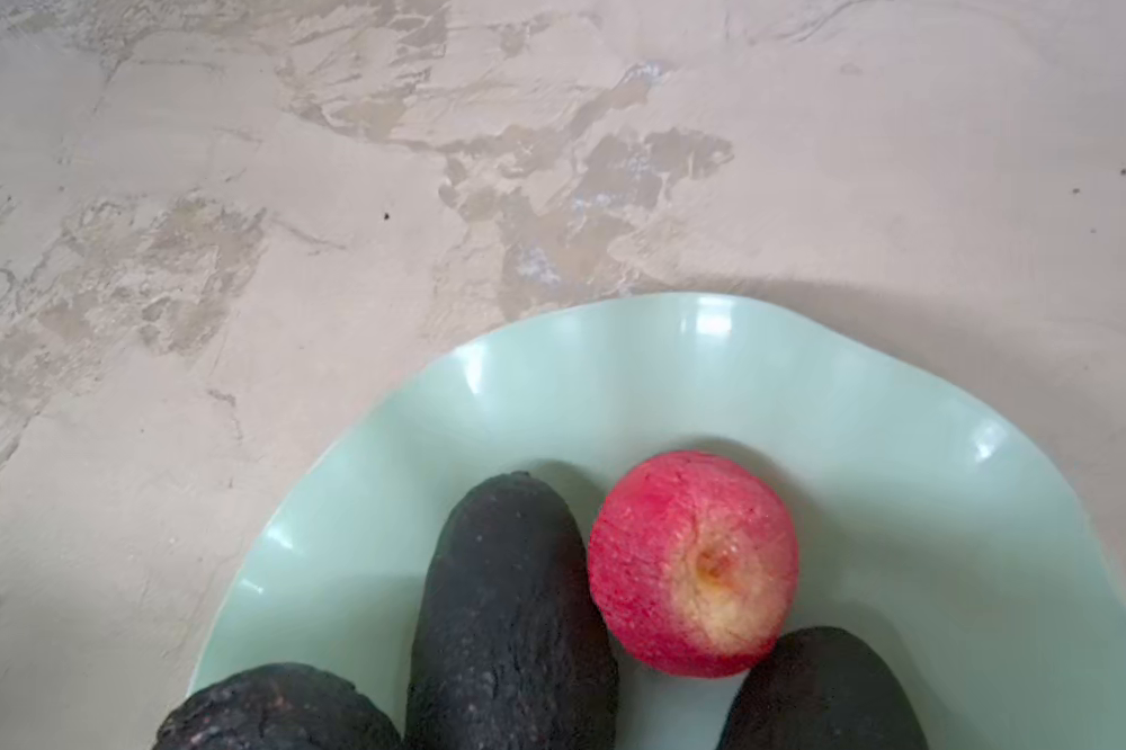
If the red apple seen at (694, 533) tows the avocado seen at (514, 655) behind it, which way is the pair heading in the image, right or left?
right
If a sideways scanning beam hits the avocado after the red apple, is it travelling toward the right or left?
left
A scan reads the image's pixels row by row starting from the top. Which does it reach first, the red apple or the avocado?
the red apple
